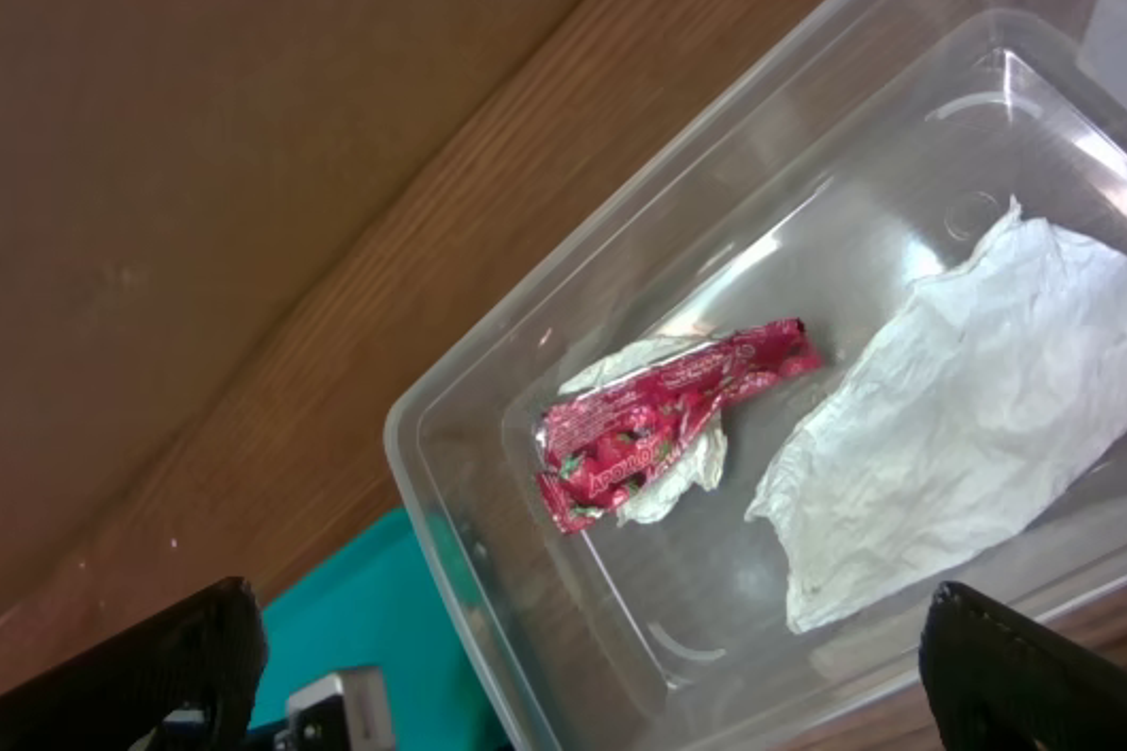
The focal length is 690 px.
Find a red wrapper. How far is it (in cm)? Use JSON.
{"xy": [621, 430], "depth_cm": 31.6}
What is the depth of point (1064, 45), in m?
0.27
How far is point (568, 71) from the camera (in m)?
0.41
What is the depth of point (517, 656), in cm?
39.4
